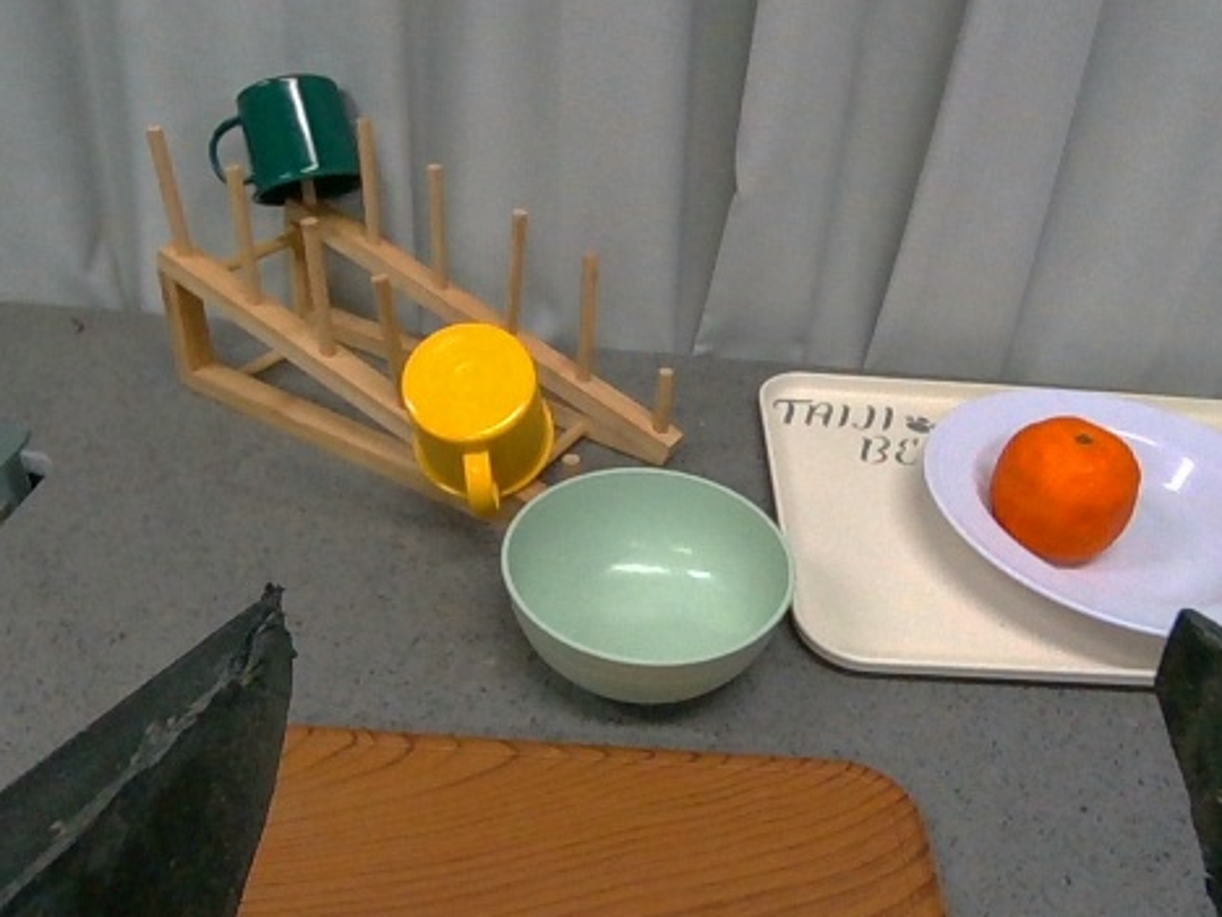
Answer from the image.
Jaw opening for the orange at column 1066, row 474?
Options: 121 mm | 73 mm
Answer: 73 mm
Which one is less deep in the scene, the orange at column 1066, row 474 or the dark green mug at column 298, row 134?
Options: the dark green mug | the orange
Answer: the orange
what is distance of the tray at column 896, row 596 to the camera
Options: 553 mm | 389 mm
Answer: 553 mm
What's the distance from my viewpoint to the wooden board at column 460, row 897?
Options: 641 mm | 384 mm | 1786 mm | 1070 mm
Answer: 384 mm
